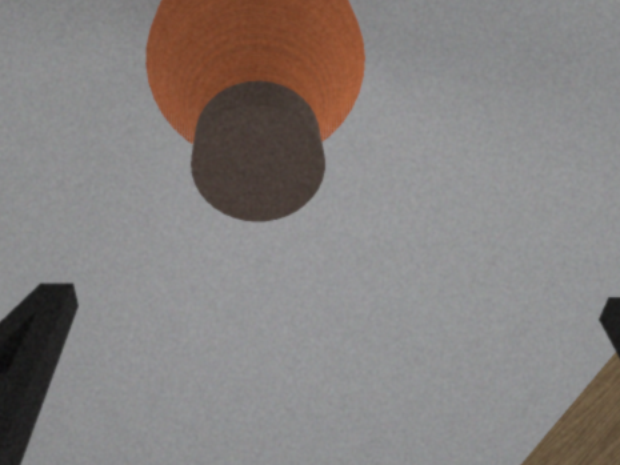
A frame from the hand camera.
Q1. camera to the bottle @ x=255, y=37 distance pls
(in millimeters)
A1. I'd estimate 152 mm.

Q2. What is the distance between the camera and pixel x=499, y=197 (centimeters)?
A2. I'd estimate 37.9 cm.

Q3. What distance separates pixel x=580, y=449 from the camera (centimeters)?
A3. Approximately 178.7 cm.

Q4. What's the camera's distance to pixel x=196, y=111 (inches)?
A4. It's roughly 6.1 in from the lens.

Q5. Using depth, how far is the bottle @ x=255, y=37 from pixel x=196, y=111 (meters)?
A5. About 0.023 m.

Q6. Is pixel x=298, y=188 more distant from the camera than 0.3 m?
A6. no

